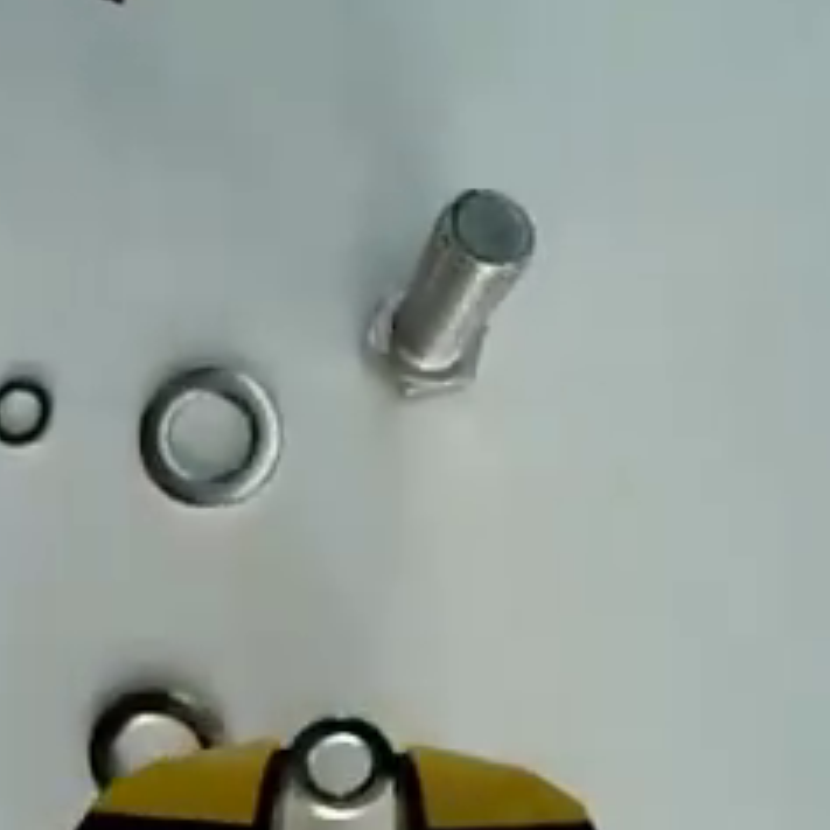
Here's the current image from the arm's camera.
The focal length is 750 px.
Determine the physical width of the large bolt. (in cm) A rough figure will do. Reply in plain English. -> Around 2 cm, I'd say.
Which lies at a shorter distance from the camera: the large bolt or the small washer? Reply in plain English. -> That's the large bolt.
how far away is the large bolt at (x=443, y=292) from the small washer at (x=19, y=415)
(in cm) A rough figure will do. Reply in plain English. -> Approximately 11 cm.
